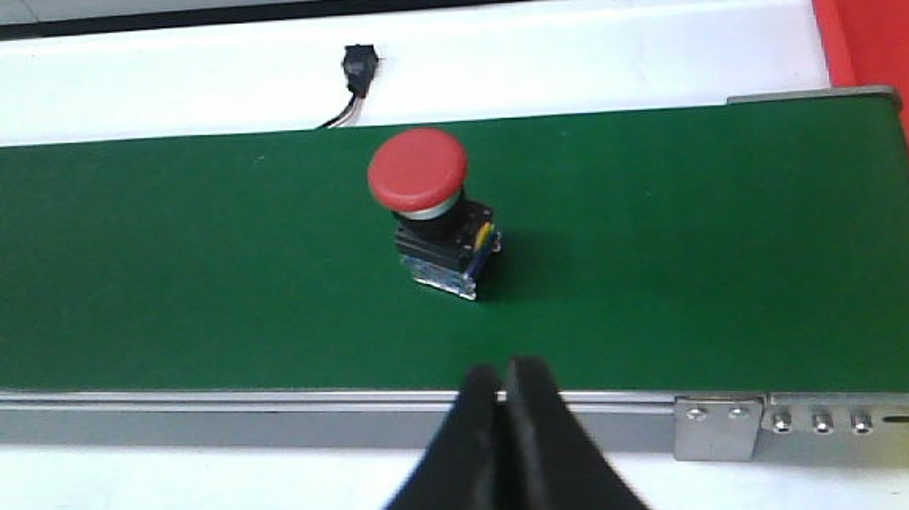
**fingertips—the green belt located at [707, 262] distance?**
23.0 centimeters

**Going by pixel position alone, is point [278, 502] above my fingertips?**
nope

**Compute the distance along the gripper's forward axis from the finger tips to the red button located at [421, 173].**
17.4 centimeters

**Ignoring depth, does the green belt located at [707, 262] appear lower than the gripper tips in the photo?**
nope

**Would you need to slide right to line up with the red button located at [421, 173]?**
nope

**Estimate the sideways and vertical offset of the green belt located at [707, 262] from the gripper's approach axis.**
right 8.5 centimeters, then down 6.5 centimeters

